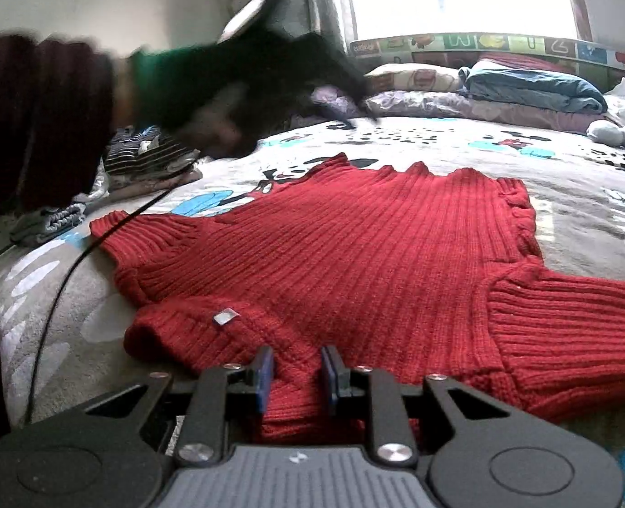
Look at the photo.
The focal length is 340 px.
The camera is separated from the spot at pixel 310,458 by five centimetres.
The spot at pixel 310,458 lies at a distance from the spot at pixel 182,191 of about fifty-seven centimetres.
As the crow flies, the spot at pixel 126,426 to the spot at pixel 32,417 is sixteen centimetres.
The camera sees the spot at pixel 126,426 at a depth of six centimetres.
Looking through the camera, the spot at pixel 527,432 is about five centimetres away.
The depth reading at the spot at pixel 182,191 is fifty-five centimetres.
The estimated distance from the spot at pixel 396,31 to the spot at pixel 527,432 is one hundred ninety-seven centimetres.
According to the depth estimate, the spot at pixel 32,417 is thirteen centimetres from the camera.
